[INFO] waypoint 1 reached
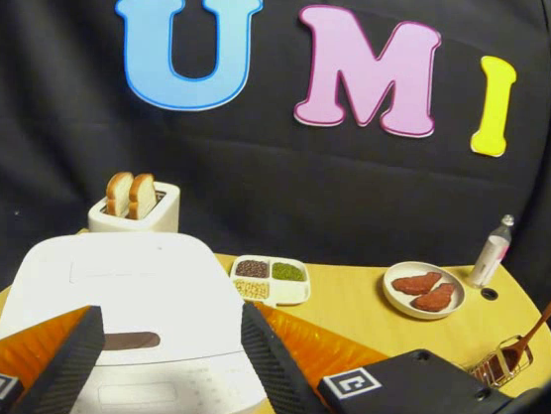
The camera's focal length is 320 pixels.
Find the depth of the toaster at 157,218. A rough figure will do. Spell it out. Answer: four hundred eighty-four millimetres
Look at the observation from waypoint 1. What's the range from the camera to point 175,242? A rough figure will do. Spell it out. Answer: three hundred ninety-five millimetres
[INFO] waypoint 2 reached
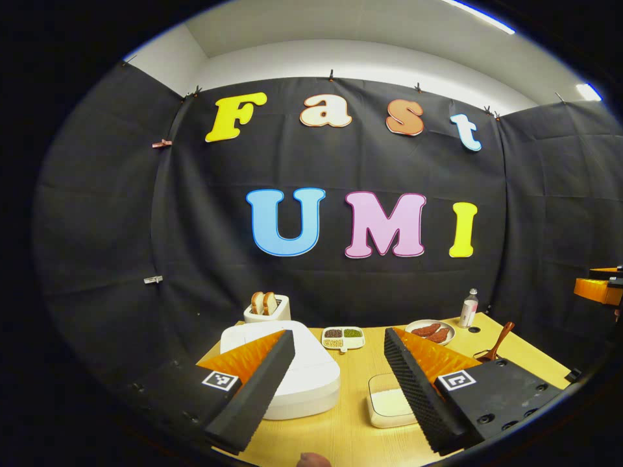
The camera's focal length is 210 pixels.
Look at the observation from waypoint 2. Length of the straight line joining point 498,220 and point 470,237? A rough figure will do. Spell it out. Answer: two hundred fifty-four millimetres
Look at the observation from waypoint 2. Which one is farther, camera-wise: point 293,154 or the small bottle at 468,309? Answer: point 293,154
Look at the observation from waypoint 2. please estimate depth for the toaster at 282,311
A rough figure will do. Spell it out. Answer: six hundred sixty-seven millimetres
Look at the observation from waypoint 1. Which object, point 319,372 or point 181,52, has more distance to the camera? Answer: point 181,52
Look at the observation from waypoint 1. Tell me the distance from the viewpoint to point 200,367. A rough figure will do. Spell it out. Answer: two hundred fifteen millimetres
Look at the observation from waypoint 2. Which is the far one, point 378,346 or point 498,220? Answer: point 498,220
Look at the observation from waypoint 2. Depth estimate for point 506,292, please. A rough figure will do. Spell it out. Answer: seven hundred thirty-one millimetres
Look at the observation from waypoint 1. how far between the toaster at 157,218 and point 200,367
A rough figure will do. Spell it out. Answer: three hundred twenty-seven millimetres
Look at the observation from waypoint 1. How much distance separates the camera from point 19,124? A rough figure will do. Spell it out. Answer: five hundred seventy-nine millimetres
